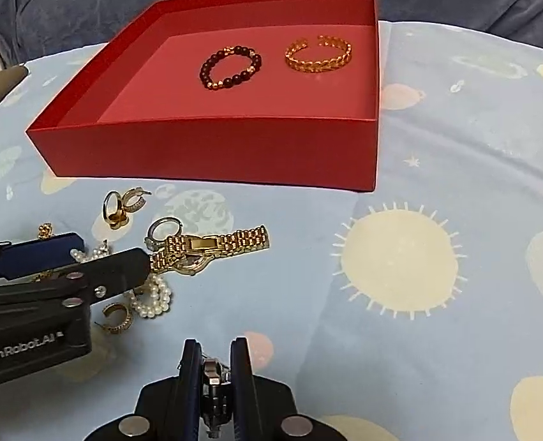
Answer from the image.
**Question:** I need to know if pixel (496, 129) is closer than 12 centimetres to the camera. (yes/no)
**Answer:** No.

